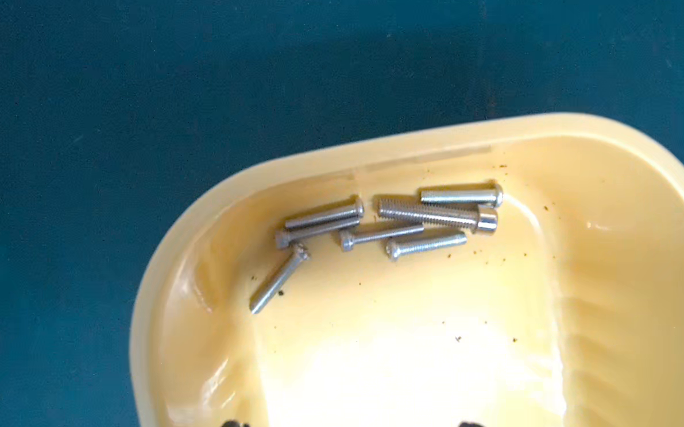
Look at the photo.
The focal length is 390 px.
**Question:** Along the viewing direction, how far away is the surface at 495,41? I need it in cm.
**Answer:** The camera is 15.7cm from the surface at 495,41.

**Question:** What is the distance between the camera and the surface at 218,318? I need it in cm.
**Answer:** The depth is 14.7cm.

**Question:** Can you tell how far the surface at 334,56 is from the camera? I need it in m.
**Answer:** Looks like 0.158m.

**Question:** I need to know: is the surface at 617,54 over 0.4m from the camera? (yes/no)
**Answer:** No.

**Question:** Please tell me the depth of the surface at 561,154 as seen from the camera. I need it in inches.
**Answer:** Its depth is about 4.6in.

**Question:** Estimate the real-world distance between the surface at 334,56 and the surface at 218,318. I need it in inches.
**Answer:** I get 4.2in.

